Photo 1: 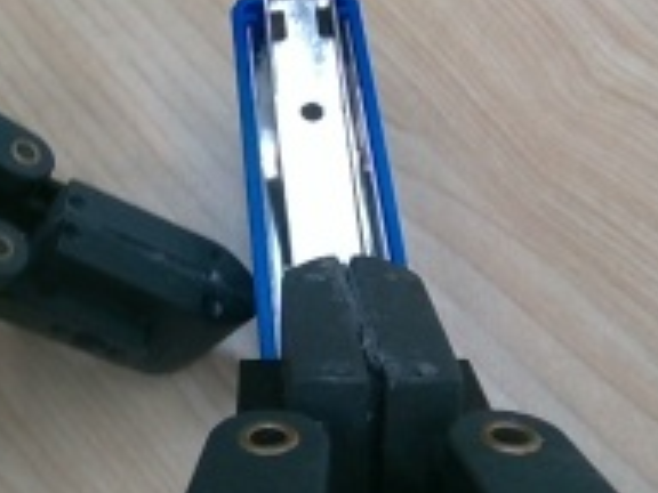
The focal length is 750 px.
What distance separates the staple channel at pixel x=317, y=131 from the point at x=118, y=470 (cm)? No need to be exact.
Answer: The estimated distance from the point at x=118, y=470 to the staple channel at pixel x=317, y=131 is 7 centimeters.
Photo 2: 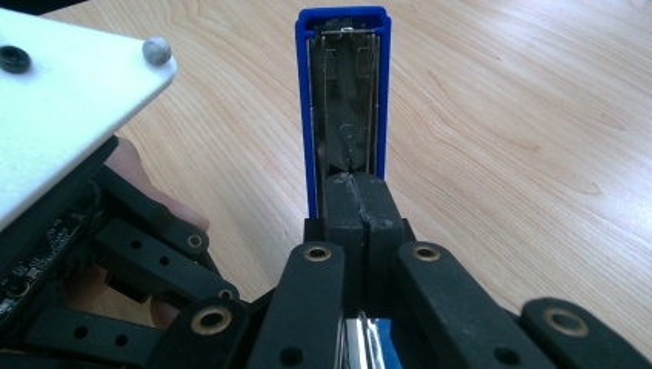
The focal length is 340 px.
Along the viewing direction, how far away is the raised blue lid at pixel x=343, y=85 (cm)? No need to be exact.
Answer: The raised blue lid at pixel x=343, y=85 is at a depth of 10 centimeters.
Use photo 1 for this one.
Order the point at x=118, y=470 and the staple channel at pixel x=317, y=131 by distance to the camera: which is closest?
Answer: Between the point at x=118, y=470 and the staple channel at pixel x=317, y=131, the lens is nearest to the staple channel at pixel x=317, y=131.
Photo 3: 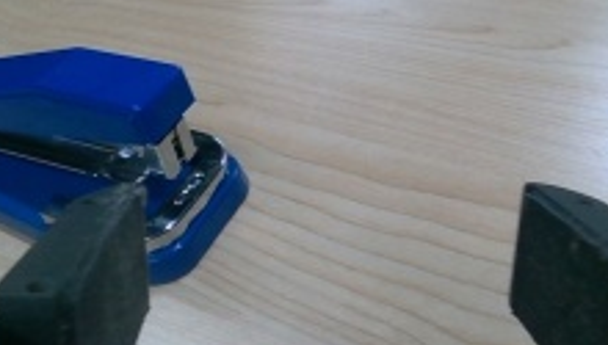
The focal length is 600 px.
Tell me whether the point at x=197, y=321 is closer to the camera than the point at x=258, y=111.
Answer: yes
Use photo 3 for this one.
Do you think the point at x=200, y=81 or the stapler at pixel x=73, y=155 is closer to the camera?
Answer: Looking at the point at x=200, y=81 and the stapler at pixel x=73, y=155, what sits nearer the lens is the stapler at pixel x=73, y=155.
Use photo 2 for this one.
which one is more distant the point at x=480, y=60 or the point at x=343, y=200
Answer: Of the pair the point at x=480, y=60 and the point at x=343, y=200, the one farther out is the point at x=480, y=60.
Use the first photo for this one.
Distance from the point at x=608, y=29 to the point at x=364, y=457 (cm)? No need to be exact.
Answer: The direct distance between the point at x=364, y=457 and the point at x=608, y=29 works out to 16 centimeters.
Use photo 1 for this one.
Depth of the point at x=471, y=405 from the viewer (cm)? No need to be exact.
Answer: Along the camera's viewing axis, the point at x=471, y=405 is 8 centimeters out.
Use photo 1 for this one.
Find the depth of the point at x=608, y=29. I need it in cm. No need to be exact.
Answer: The scene depth at the point at x=608, y=29 is 20 centimeters.
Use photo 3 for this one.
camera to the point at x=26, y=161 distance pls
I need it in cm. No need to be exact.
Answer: From where the picture was taken, the point at x=26, y=161 is about 21 centimeters away.
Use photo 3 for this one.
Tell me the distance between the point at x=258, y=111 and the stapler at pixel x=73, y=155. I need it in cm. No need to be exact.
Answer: The distance of the point at x=258, y=111 from the stapler at pixel x=73, y=155 is about 8 centimeters.
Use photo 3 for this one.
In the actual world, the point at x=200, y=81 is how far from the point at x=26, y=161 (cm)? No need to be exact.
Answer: From the point at x=200, y=81 to the point at x=26, y=161 it is 9 centimeters.
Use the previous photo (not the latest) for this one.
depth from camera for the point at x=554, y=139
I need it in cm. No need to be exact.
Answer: Judging by eye, the point at x=554, y=139 is 22 centimeters from the camera.
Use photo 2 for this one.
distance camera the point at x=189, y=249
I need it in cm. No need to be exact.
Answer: From the lens, the point at x=189, y=249 is about 11 centimeters away.
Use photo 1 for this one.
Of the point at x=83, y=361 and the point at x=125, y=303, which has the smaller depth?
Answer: Checking the point at x=83, y=361 against the point at x=125, y=303, the one with less depth is the point at x=125, y=303.
